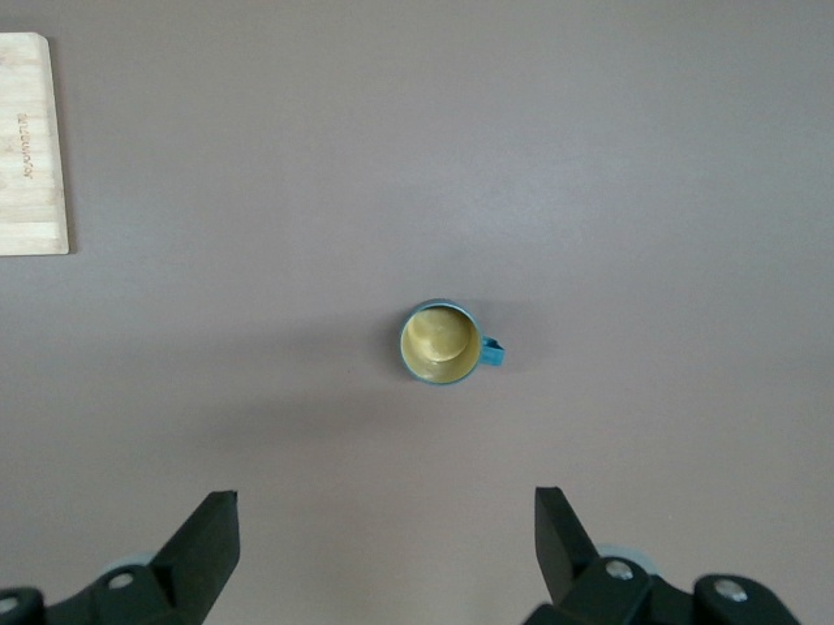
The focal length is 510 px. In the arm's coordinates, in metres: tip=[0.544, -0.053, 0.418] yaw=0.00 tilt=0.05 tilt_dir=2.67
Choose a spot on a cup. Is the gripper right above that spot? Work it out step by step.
Cup: pixel (445, 345)
Spot straight below the gripper: (422, 332)
Gap right in the picture ≈ 0.025 m
Gap up in the picture ≈ -0.015 m
Picture right, in the arm's axes = (cos(yaw), sin(yaw)) = (cos(0.00), sin(0.00)) = (1.000, 0.000)
Picture up, in the arm's axes = (-sin(yaw), cos(yaw)) = (0.000, 1.000)
Move = gap right × picture right + gap up × picture up = 0.025 × (1.000, 0.000) + (-0.015) × (0.000, 1.000) = (0.025, -0.015) m
Goal = tip + move = (0.544, -0.053) + (0.025, -0.015) = (0.569, -0.068) m
Distance to move = √(0.025² + (-0.015)²) = 0.029 m
Lined up (within 0.02 m)? 0.029 ≥ 0.02, so no
